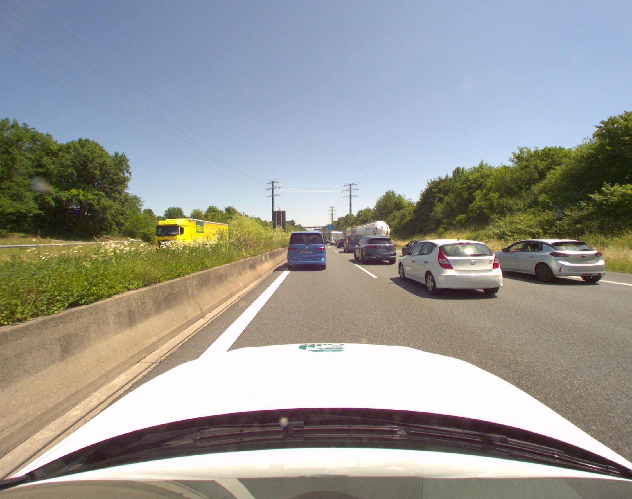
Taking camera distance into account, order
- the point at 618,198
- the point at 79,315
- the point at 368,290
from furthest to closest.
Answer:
the point at 618,198 → the point at 368,290 → the point at 79,315

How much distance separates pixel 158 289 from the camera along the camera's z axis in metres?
4.53

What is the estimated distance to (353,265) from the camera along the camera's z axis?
15.6 m

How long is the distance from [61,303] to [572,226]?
1082 inches

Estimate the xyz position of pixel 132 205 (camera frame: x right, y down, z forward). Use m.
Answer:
(-45.22, -10.89, 69.34)

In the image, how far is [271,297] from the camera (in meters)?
7.39

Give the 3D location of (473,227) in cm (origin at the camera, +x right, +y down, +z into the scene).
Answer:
(2060, -286, 3659)

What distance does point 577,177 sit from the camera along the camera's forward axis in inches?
971

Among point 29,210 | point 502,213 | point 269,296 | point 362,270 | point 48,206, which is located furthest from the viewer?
point 48,206

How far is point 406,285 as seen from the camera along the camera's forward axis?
8955 millimetres

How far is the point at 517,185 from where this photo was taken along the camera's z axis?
3193cm

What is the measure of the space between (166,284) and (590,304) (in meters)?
8.66

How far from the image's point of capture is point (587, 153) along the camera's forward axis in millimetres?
22546

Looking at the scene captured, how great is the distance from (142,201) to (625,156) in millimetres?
88160

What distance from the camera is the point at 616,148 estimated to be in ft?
68.3

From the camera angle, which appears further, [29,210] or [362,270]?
[29,210]

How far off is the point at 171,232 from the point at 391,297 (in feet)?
96.6

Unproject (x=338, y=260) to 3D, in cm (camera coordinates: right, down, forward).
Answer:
(153, 74, 1941)

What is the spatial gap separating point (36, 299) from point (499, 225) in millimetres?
34012

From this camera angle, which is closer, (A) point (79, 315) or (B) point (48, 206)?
(A) point (79, 315)

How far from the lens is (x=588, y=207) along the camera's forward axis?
65.9 ft

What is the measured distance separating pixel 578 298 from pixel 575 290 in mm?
1301

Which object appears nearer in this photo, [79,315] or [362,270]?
[79,315]
